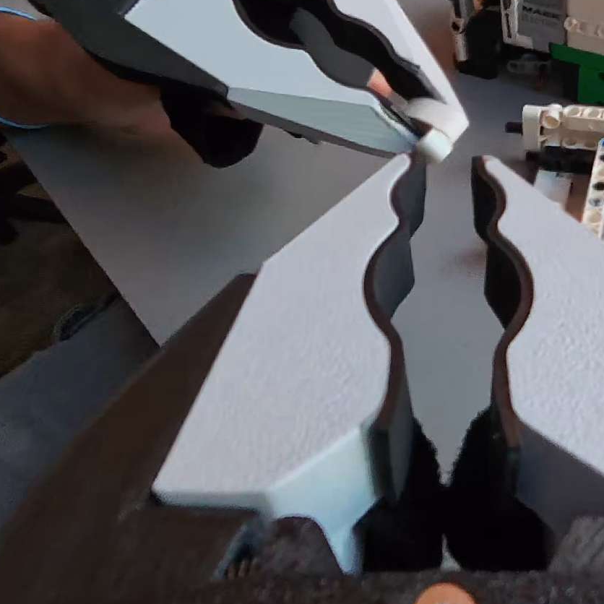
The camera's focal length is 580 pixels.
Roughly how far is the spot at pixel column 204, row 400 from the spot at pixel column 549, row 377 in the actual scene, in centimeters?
approximately 4.4 centimeters
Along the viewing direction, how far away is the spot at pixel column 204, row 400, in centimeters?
approximately 8.2 centimeters
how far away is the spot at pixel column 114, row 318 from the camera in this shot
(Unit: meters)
approximately 0.480 meters
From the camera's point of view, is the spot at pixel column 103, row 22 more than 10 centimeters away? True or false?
true
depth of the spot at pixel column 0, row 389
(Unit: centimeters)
approximately 46.0 centimeters
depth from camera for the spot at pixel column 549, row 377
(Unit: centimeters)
approximately 7.3 centimeters
